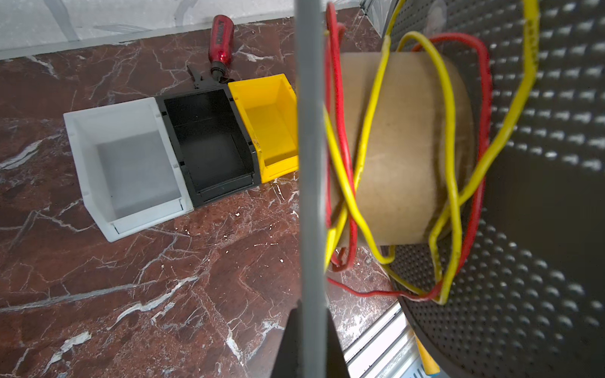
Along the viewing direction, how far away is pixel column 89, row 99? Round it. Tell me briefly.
About 47 centimeters.
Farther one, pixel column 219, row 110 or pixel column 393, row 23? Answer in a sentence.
Pixel column 219, row 110 is deeper.
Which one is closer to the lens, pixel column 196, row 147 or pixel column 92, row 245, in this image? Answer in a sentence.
Pixel column 92, row 245 is closer.
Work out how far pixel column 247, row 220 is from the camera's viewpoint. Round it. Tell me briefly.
Close to 48 centimeters.
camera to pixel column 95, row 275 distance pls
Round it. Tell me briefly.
39 centimeters or so.
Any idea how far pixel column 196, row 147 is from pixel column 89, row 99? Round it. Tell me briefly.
approx 20 centimeters
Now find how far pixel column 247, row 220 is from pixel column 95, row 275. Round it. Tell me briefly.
Best guess: 23 centimeters.
